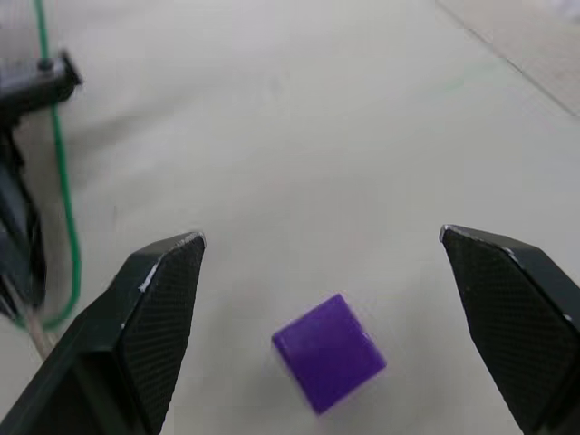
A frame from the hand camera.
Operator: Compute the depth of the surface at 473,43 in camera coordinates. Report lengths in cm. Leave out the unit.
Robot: 23
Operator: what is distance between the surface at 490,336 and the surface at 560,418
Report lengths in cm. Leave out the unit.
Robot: 2
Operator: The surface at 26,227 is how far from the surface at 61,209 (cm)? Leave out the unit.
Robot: 3
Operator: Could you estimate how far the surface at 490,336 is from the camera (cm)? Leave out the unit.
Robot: 8
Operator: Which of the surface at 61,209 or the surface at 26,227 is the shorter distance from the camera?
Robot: surface at 26,227
